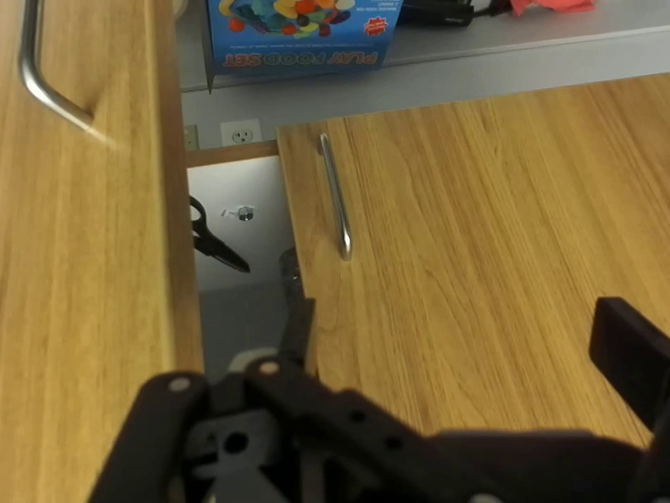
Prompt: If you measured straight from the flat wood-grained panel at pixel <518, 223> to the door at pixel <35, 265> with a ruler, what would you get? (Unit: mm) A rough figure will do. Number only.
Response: 335

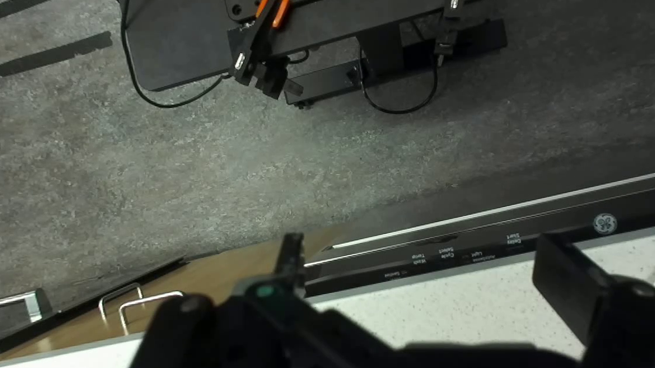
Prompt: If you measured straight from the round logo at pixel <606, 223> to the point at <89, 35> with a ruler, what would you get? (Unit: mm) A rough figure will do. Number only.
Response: 1669

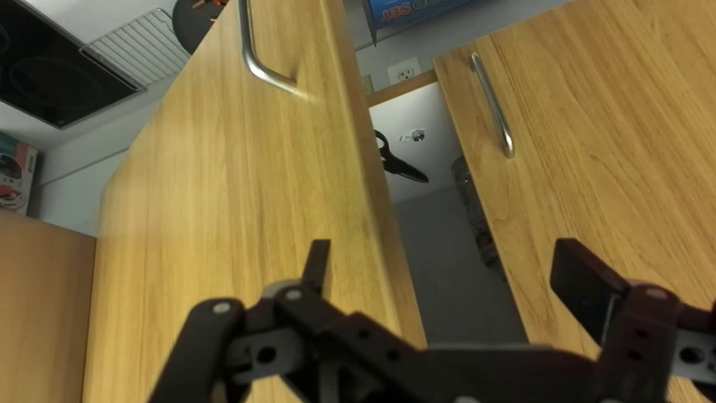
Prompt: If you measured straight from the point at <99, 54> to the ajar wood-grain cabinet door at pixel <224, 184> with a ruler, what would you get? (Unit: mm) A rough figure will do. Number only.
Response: 895

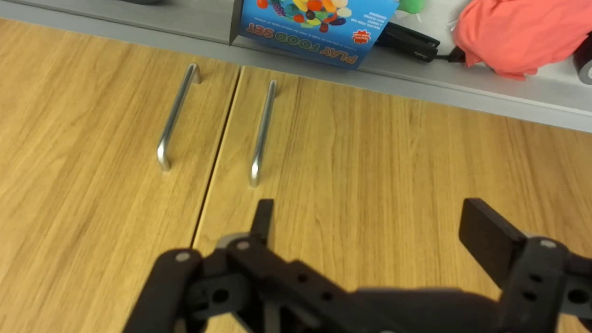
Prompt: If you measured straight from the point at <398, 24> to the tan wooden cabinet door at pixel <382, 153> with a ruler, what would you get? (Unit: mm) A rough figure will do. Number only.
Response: 625

